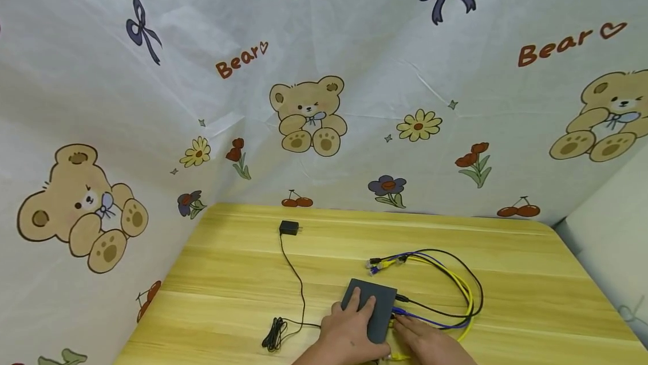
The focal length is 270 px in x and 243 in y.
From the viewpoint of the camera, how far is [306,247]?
0.71 m

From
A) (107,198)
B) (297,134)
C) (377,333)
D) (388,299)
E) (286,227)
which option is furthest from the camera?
(286,227)

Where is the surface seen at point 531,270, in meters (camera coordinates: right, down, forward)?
(0.474, 0.225, 0.650)

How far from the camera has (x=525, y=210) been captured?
0.78 m

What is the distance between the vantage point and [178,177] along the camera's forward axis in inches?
23.63

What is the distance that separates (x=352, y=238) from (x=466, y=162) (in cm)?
35.2

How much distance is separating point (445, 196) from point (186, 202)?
0.70m

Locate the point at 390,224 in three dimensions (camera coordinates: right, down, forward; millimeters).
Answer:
(185, 129, 766)

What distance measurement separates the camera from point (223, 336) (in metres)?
0.54

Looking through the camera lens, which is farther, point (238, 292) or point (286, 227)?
point (286, 227)

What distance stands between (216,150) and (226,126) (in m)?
0.07

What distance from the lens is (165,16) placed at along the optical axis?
43.7cm

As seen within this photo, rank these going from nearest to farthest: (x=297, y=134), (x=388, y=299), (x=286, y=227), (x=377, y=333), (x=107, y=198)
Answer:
1. (x=107, y=198)
2. (x=377, y=333)
3. (x=388, y=299)
4. (x=297, y=134)
5. (x=286, y=227)

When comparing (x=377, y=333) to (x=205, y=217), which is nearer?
(x=377, y=333)

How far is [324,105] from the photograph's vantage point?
0.61 meters

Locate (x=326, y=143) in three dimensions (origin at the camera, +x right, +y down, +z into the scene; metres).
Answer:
(0.004, -0.107, 0.672)

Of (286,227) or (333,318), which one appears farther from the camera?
(286,227)

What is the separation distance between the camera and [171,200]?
0.64 meters

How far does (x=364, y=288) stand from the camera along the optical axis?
1.940ft

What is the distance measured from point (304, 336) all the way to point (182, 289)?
311 mm

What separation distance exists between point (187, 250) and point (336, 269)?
1.311 ft

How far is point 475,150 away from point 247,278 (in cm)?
63.5

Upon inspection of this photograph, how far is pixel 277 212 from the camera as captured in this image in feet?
2.72
